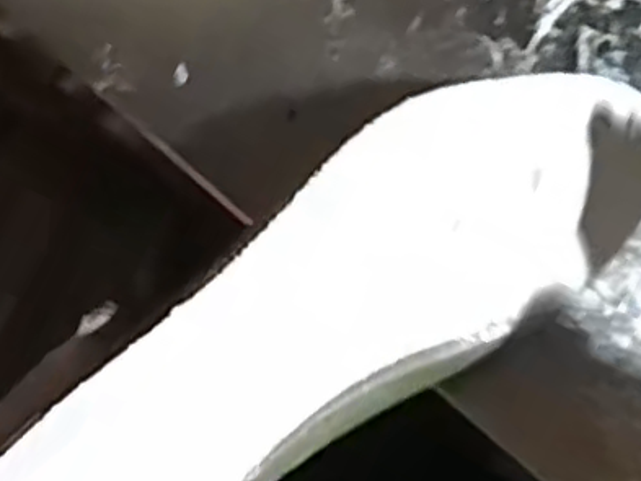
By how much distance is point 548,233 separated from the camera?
31.1cm

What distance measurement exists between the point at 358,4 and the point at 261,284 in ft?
0.55

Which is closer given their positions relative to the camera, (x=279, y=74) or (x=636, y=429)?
(x=636, y=429)

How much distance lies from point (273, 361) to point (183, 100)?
0.16 metres

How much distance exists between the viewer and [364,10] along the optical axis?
413 mm

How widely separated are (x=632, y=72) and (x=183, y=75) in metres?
0.19

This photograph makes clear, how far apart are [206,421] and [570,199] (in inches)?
5.57

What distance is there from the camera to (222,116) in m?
0.41

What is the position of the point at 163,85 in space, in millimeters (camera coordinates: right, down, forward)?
(-66, -66, 410)

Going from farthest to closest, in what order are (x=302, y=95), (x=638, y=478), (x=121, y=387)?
(x=302, y=95)
(x=638, y=478)
(x=121, y=387)

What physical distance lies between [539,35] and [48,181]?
2.236ft

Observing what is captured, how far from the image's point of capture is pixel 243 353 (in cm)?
29.3

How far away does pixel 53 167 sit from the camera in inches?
37.62

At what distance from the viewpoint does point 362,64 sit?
1.333 feet

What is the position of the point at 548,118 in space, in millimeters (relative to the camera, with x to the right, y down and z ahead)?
(80, -43, 324)

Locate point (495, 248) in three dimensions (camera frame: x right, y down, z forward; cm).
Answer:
(5.7, 0.3, 30.4)

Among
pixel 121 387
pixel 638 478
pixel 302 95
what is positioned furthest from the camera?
pixel 302 95

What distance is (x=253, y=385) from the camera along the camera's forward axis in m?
0.29

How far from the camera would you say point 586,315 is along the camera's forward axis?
36.5 cm

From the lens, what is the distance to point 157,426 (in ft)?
0.94

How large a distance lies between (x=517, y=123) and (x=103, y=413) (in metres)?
0.17

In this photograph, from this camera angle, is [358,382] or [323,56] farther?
[323,56]

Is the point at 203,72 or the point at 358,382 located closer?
the point at 358,382
